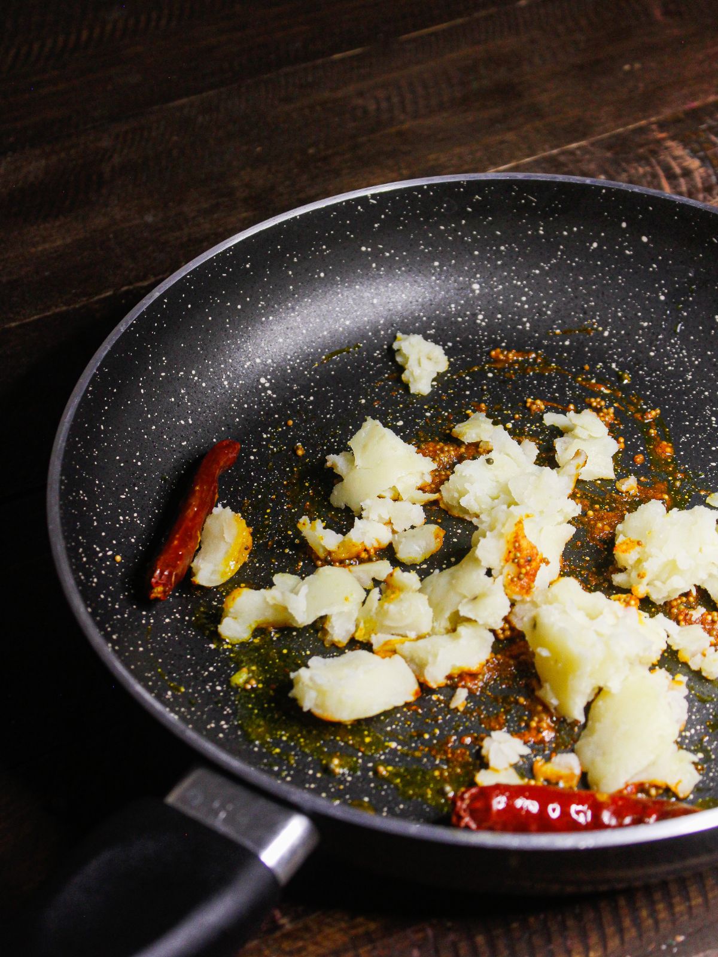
depth of the whole red chili at x=555, y=808
Round it.
Around 34 cm
How far is the spot at pixel x=203, y=416 from me, looking through this camera? Round it.
Around 46 cm
Which one is closer to the lens, the spot at pixel x=418, y=797 or the spot at pixel x=257, y=553, in this image?
The spot at pixel x=418, y=797
What distance is the spot at pixel x=367, y=686 from the camera at? Round it.
Around 37 cm
